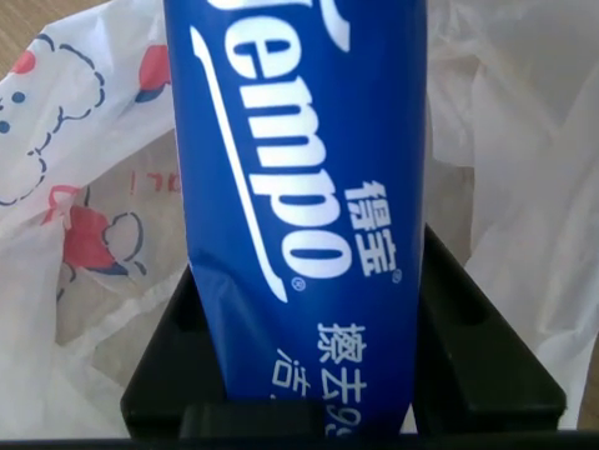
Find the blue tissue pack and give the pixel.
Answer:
(302,188)

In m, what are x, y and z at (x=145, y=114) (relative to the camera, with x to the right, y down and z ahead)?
(-0.076, -0.054, 0.197)

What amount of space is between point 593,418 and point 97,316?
22.2 cm

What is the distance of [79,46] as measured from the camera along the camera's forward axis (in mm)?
159

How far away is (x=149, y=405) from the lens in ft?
0.219

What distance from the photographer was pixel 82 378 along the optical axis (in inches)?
6.49

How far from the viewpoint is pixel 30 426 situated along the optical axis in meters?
0.146

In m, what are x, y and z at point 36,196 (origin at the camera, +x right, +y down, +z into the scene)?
(-0.113, -0.012, 0.169)

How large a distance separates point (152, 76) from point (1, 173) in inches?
2.99

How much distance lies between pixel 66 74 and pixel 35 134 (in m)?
0.028

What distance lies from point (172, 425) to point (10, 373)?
0.125 metres

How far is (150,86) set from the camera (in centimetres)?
18.8

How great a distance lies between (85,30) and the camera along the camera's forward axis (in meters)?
0.158

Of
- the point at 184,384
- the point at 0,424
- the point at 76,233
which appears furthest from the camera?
the point at 76,233

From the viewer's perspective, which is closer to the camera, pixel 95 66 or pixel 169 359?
pixel 169 359

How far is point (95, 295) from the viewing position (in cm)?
17.7

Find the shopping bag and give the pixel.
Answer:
(41, 188)

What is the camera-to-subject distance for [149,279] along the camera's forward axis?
0.183 m
